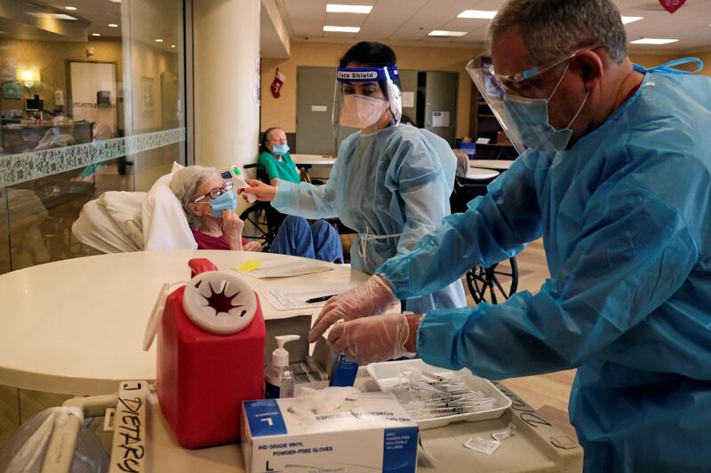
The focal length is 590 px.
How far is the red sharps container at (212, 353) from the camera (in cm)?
82.8
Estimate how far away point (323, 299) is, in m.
1.596
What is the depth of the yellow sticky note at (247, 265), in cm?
192.1
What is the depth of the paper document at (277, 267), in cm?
191.8
